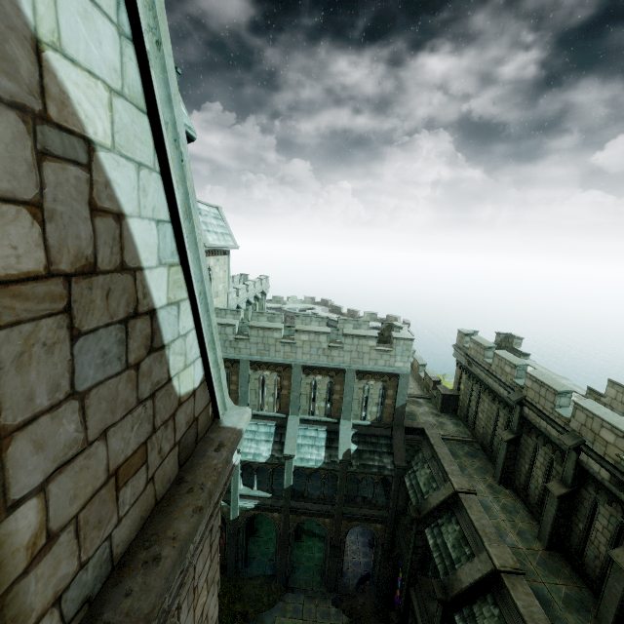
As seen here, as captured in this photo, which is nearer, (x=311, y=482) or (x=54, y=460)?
(x=54, y=460)

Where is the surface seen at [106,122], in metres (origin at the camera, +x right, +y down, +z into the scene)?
(-1.12, -1.04, 1.71)

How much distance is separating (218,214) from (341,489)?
2037cm

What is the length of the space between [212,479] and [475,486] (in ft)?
55.7

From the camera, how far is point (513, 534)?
12859 mm

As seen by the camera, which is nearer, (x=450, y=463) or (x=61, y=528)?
(x=61, y=528)

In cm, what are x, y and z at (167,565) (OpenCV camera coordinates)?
(-100, 175, 215)

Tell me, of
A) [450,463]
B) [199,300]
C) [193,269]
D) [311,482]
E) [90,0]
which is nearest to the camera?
[90,0]

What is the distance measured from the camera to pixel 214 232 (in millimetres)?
20531

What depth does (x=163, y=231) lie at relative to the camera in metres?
2.37

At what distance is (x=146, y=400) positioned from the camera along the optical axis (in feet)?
7.66

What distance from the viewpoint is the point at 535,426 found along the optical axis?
14.0 meters

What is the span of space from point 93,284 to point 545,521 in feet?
56.4

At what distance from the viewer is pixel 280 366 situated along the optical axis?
746 inches

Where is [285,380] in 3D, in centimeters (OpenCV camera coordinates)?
(-165, 422, 1916)

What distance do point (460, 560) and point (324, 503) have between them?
857 centimetres

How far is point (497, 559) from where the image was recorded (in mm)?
10828

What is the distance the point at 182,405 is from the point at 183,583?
4.88ft

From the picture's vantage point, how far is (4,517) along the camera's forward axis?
1.32 metres

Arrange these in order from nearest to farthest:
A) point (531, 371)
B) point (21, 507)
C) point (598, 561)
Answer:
point (21, 507)
point (598, 561)
point (531, 371)

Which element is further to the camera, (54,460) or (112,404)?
(112,404)

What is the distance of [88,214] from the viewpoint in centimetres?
164

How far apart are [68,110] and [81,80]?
0.64 ft
